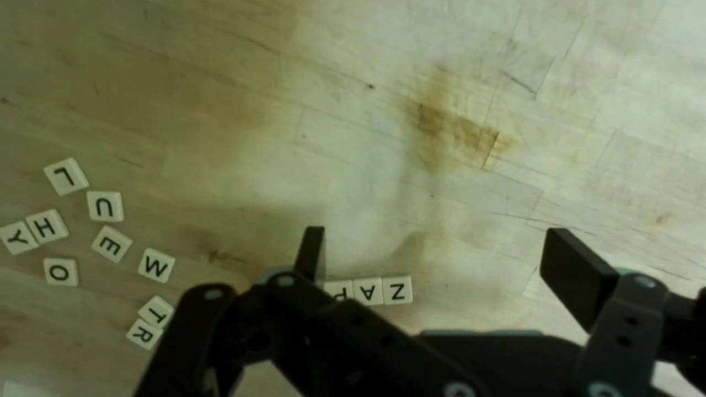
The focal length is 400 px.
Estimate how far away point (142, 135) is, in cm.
23.4
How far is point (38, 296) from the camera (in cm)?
26.9
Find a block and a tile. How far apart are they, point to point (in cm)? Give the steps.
Block: pixel (64, 174), depth ≈ 23.8 cm
Tile: pixel (106, 211), depth ≈ 24.5 cm
Difference in the image plane ≈ 3.0 cm
Depth difference = 24.5 − 23.8 = 0.7 cm
Straight-line distance = √(difference in the image plane² + depth difference²) = √(3.0² + 0.7²) = 3.1 cm
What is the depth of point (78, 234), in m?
0.25
